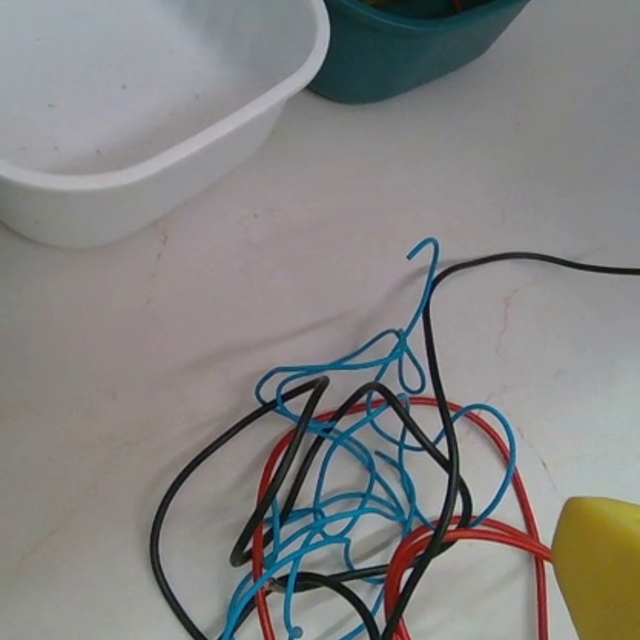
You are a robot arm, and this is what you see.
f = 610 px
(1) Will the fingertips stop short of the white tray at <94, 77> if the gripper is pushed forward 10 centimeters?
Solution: yes
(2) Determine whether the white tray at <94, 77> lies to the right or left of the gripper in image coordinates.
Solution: left
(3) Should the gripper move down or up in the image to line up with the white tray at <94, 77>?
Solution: up
